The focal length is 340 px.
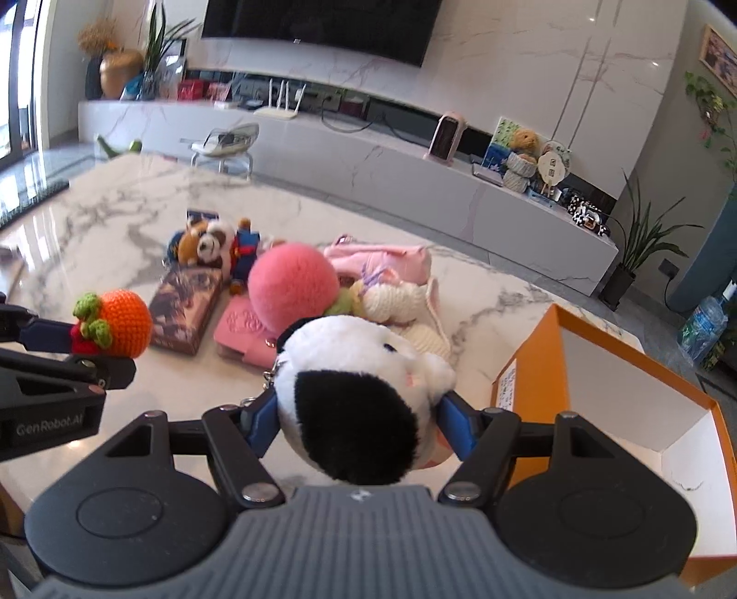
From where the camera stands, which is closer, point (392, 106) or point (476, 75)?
point (476, 75)

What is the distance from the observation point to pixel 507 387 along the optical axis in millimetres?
292

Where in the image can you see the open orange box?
(613, 396)

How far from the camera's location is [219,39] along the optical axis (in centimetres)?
130.5

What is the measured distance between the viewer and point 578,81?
112.3 centimetres

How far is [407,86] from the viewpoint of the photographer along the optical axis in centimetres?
139.0

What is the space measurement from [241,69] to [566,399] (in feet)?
6.720

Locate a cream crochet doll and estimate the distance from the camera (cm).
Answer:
[401, 300], 28.6 cm

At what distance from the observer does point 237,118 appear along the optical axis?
1.412 meters

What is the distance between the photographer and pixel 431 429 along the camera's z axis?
0.111m

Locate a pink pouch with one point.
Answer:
(383,261)

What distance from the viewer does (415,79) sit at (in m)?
1.360

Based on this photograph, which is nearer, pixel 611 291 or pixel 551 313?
pixel 551 313

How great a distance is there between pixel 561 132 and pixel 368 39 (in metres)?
1.008

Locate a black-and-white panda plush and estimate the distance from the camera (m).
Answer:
(355,392), 0.104 m

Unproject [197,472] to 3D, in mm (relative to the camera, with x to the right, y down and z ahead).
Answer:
(-118, 116, 206)

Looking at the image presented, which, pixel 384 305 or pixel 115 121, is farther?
pixel 115 121

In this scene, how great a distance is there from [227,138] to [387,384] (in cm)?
154.5

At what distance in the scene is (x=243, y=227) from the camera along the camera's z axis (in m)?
0.347

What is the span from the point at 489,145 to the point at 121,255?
63.36 inches

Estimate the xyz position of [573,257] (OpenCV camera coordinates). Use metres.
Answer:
(1.004, -0.252, 1.420)
